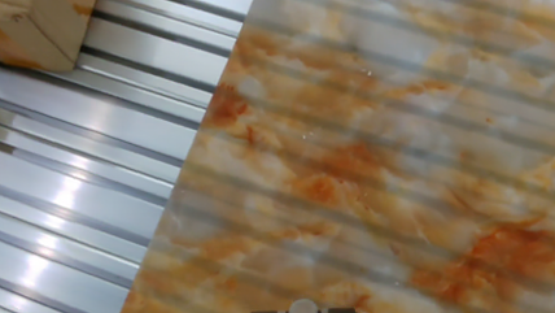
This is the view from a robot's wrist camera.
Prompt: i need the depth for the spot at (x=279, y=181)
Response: Roughly 0.555 m.

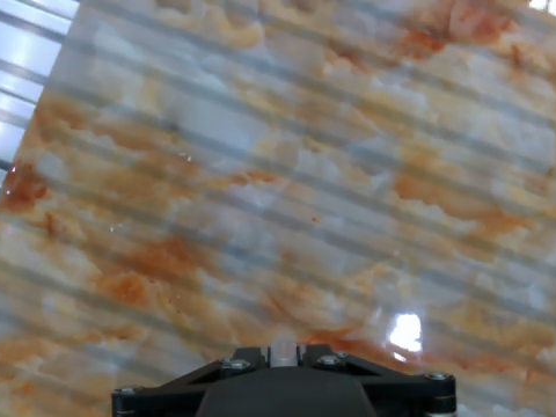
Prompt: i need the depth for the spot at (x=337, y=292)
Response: Roughly 0.449 m.

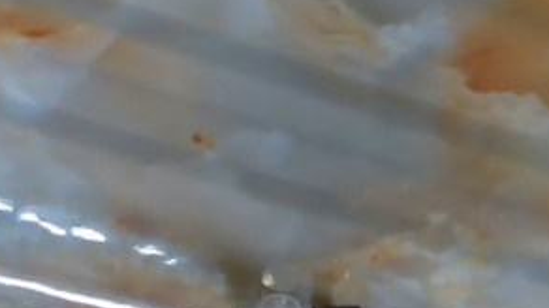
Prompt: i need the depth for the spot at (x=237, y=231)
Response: Roughly 0.264 m.

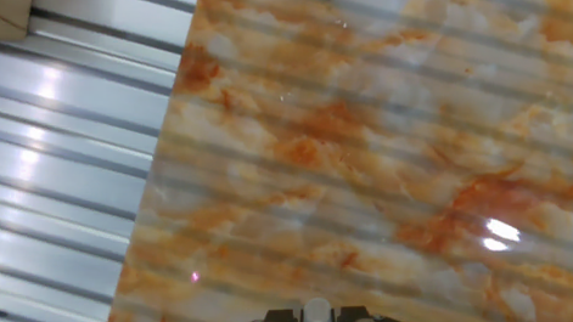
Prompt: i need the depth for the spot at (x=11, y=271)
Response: Roughly 0.539 m.

